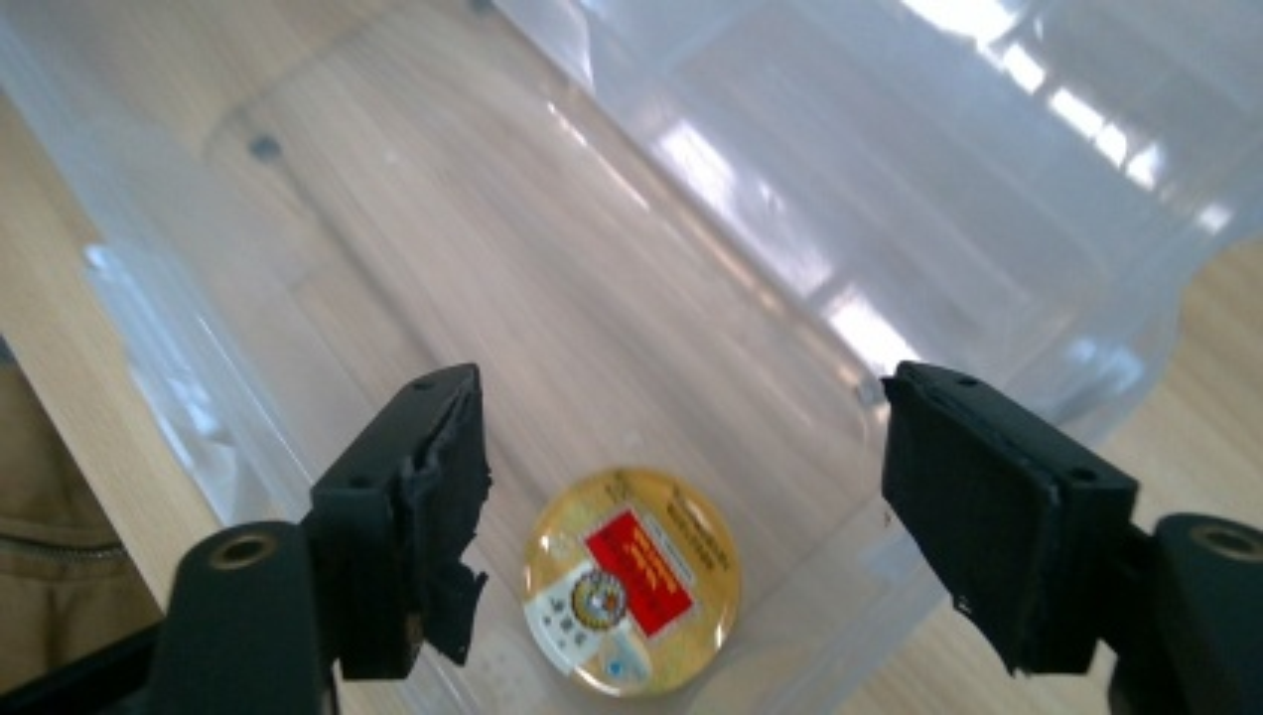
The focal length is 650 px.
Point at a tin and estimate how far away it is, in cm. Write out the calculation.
Position in the image: (632, 600)
Opposite edges: (525, 582), (740, 582)
Apparent size = 740 − 525 = 215 px
Actual size ≈ 6.6 cm
Depth = focal length × actual size ÷ apparent size = 650 × 6.6 ÷ 215 = 20.0 cm
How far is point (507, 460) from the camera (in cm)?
23.8
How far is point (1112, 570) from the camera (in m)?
0.068
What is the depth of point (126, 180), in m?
0.282
